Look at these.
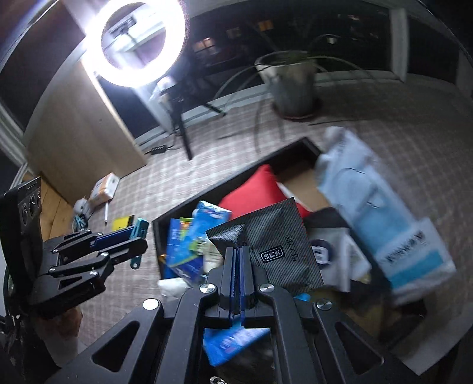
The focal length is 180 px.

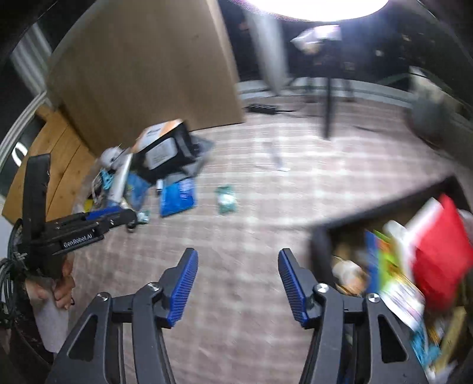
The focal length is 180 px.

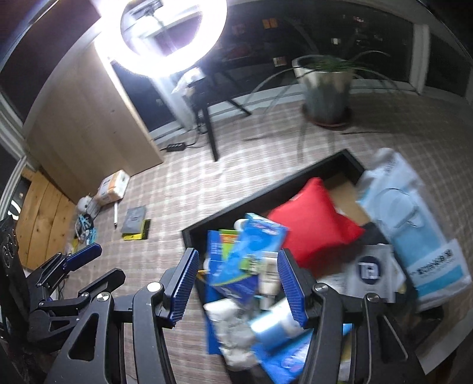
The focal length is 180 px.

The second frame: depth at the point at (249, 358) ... 0.169m
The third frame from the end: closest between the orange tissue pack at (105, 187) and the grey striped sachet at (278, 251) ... the grey striped sachet
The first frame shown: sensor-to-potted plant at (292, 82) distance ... 0.312m
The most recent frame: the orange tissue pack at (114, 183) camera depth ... 0.439m
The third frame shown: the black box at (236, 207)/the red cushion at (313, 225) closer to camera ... the red cushion
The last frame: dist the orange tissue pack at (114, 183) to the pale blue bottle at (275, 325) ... 0.519m
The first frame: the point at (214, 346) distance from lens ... 0.151m
